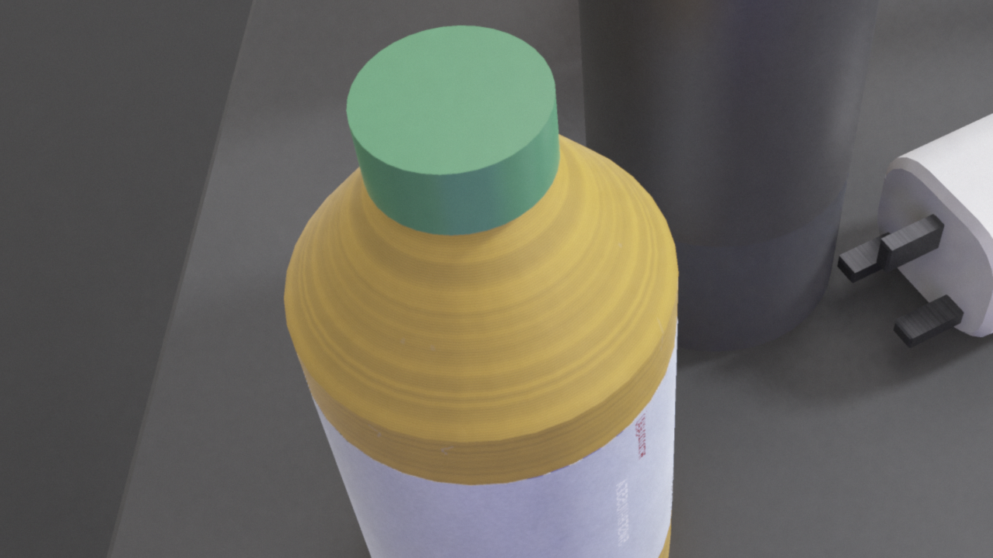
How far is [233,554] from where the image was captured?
0.296 meters

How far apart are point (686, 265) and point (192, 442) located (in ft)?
0.407

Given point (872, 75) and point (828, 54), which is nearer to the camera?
point (828, 54)

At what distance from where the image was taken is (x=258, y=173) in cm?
36.8

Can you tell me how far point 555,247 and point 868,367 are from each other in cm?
14.1

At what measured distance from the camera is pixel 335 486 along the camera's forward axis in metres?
0.305

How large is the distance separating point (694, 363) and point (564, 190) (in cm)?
12.7

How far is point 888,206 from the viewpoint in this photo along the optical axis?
317mm

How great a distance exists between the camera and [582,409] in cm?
20.2

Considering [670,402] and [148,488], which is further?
[148,488]

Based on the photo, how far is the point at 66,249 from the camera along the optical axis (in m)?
1.547

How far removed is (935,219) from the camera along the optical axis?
0.299 m

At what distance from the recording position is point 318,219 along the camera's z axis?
22.1cm

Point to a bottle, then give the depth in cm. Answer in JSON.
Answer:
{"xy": [488, 317], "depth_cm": 19.6}

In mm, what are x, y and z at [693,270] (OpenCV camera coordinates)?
(44, -2, 295)

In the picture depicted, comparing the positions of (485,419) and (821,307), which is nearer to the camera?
(485,419)

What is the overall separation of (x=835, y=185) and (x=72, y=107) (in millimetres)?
1550

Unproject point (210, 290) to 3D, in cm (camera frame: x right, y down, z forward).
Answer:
(-7.4, 0.3, 34.4)
